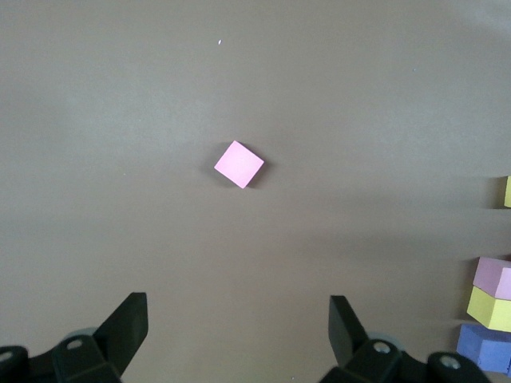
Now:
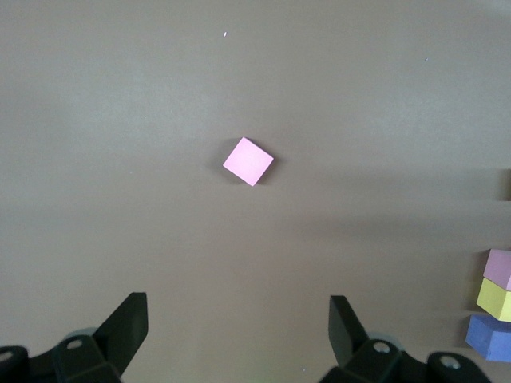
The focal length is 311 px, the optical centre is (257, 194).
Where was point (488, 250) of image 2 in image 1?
[477, 258]
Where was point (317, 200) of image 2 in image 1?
[307, 205]
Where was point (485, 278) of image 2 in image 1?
[475, 286]
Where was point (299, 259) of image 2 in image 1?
[289, 264]
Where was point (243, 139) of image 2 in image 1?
[235, 142]
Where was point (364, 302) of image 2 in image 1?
[354, 308]
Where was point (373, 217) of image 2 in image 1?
[363, 223]
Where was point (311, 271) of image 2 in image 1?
[301, 276]
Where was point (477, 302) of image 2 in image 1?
[468, 311]
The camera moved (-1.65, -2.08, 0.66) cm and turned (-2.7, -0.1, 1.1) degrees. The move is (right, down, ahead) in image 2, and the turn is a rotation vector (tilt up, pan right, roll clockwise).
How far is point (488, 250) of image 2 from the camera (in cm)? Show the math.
In image 1: (477, 258)
Lens distortion: small
Without the rotation = (477, 258) rotated by (2.7, 0.1, -1.1) degrees = (477, 239)
Parallax in x = 477 − 488 = -11 px
Pixels from centre = 477 − 257 = 220 px
Depth = (focal length × move right − pixels from centre × move ahead) / parallax = (311 × (-1.65) − 220 × 0.66) / (-11) = (-513.15 − 145.2) / (-11) = -658.35 / (-11) = 59.9 cm
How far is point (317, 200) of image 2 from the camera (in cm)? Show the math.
In image 1: (307, 205)
Lens distortion: small
Without the rotation = (307, 205) rotated by (2.7, 0.1, -1.1) degrees = (308, 189)
Parallax in y = 189 − 200 = -11 px
Pixels from centre = 189 − 194 = -5 px
Depth = (focal length × move down − pixels from centre × move ahead) / parallax = (311 × (-2.08) − (-5) × 0.66) / (-11) = (-646.88 − (-3.3)) / (-11) = -643.58 / (-11) = 58.5 cm
